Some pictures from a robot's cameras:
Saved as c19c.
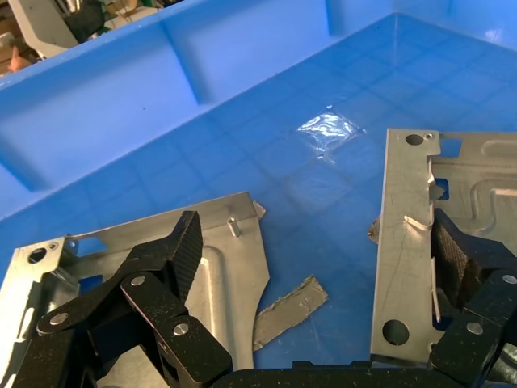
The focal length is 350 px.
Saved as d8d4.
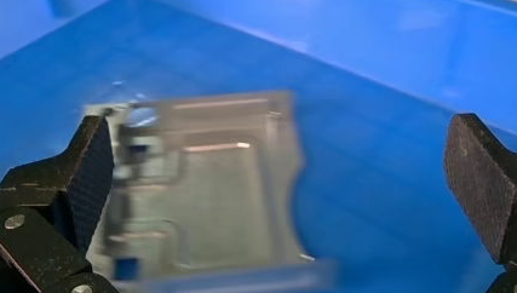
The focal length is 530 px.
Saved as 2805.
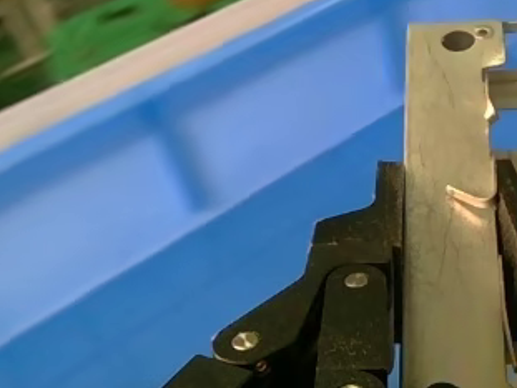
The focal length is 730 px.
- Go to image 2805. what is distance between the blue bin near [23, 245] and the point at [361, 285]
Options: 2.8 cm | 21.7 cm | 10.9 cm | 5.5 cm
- 21.7 cm
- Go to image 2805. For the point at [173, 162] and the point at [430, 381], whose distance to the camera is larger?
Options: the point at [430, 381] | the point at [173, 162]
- the point at [173, 162]
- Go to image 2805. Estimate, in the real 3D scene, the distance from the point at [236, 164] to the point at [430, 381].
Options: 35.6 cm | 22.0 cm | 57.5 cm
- 22.0 cm
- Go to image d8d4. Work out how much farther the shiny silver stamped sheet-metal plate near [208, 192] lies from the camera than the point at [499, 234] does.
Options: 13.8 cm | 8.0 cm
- 13.8 cm
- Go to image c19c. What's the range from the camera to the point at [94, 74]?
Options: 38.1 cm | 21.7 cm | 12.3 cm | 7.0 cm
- 21.7 cm
